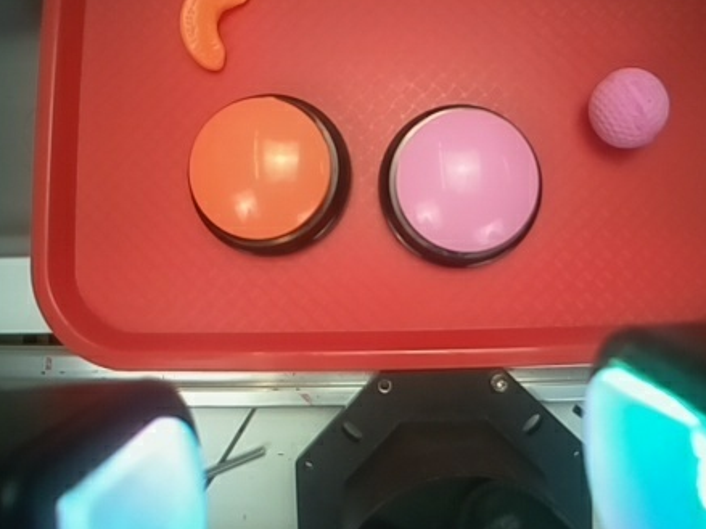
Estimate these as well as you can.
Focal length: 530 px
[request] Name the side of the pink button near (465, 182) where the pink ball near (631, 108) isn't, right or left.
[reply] left
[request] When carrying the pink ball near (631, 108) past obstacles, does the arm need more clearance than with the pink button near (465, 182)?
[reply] no
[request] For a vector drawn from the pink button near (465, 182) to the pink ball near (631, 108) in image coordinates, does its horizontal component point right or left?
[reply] right
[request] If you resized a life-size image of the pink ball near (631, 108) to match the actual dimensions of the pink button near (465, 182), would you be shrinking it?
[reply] no
